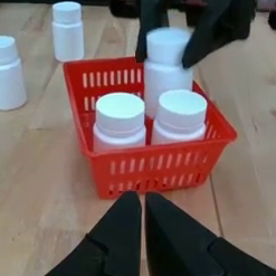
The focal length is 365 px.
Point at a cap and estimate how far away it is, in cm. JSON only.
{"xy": [168, 53], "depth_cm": 28.0}
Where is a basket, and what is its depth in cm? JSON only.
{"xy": [144, 157], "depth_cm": 25.6}
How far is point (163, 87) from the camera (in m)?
0.296
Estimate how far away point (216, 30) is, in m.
0.283
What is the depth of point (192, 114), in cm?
25.7
